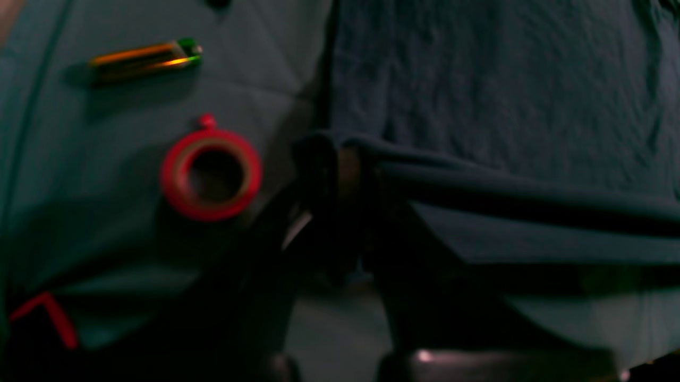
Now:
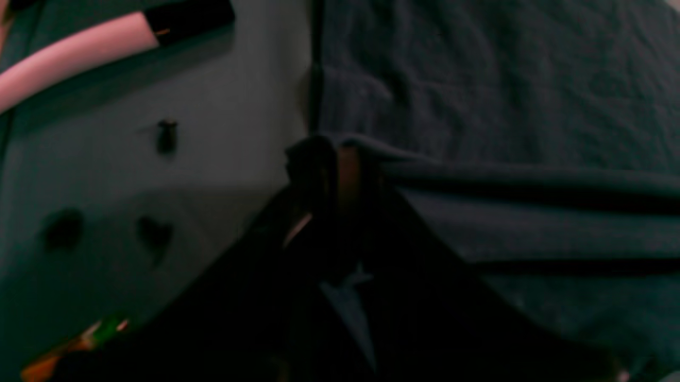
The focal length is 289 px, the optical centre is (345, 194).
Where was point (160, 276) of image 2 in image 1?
[212, 32]
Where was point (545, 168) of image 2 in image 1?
[496, 27]
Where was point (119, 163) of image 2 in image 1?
out of view
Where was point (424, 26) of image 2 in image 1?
out of view
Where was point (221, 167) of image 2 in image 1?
out of view
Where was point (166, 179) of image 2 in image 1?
out of view
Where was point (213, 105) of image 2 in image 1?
out of view
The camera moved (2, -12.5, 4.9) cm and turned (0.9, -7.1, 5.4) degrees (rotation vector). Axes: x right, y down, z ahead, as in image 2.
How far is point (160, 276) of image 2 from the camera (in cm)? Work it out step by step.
Match in image 1: (212, 32)
Lens distortion: small
With the camera's turn undone = (212, 32) rotated by (-0.9, 7.1, -5.4) degrees = (241, 57)
Shift in y = 57 − 276 = -219 px
Pixels from centre = 57 − 194 = -137 px
Depth = (focal length × move down − pixels from centre × move ahead) / shift = (289 × (-12.5) − (-137) × 4.9) / (-219) = (-3612.5 − (-671.3)) / (-219) = -2941.2 / (-219) = 13.4 cm
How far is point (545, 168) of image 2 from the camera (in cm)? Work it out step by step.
Match in image 1: (496, 27)
Lens distortion: small
With the camera's turn undone = (496, 27) rotated by (-0.9, 7.1, -5.4) degrees = (525, 5)
Shift in y = 5 − 168 = -163 px
Pixels from centre = 5 − 194 = -189 px
Depth = (focal length × move down − pixels from centre × move ahead) / shift = (289 × (-12.5) − (-189) × 4.9) / (-163) = (-3612.5 − (-926.1)) / (-163) = -2686.4 / (-163) = 16.5 cm
